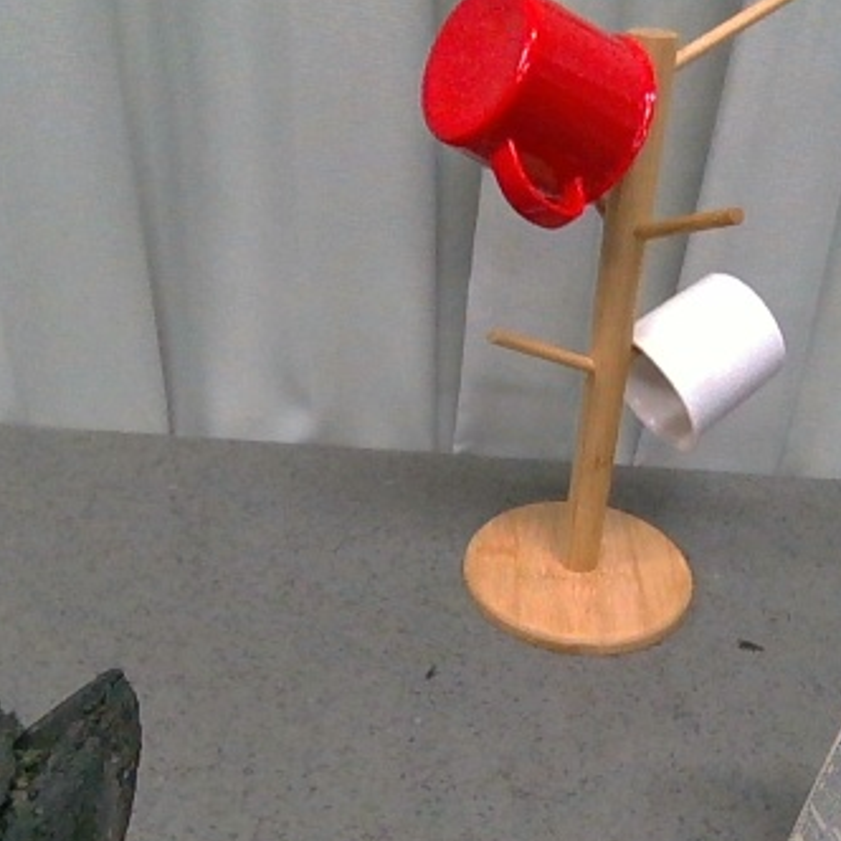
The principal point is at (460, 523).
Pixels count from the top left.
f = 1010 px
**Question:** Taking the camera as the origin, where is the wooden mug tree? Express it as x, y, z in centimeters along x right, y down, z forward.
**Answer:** (7.0, -8.2, 49.9)

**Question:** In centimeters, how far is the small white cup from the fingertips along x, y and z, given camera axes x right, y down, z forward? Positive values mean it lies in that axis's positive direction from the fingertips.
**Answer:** (11.6, -10.3, 39.9)

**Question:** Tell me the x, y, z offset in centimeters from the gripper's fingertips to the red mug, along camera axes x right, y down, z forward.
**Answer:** (1.9, -18.8, 27.3)

